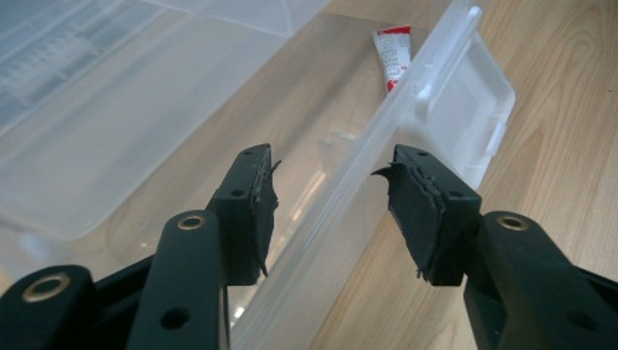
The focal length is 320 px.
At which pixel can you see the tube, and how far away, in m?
(392, 56), 0.262 m

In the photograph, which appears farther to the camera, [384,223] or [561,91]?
[561,91]

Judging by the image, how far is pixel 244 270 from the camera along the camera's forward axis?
0.269 ft

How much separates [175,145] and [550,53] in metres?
0.317

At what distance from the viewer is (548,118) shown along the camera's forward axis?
0.219 meters

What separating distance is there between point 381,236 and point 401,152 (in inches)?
4.08

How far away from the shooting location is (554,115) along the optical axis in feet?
0.722

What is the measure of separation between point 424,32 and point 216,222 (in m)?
0.293

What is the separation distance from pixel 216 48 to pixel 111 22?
18.0 centimetres

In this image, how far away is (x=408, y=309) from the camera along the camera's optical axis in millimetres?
169

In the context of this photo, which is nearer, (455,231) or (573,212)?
(455,231)

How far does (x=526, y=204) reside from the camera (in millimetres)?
189

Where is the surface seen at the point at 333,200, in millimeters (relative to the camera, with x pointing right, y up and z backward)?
(8, -9, -110)

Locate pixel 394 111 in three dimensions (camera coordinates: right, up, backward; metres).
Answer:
(0.033, 0.025, -0.122)

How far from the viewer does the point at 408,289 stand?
17.5cm

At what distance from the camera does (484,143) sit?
15.4cm

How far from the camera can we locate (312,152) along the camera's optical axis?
23.9cm

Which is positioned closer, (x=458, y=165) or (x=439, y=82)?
(x=439, y=82)
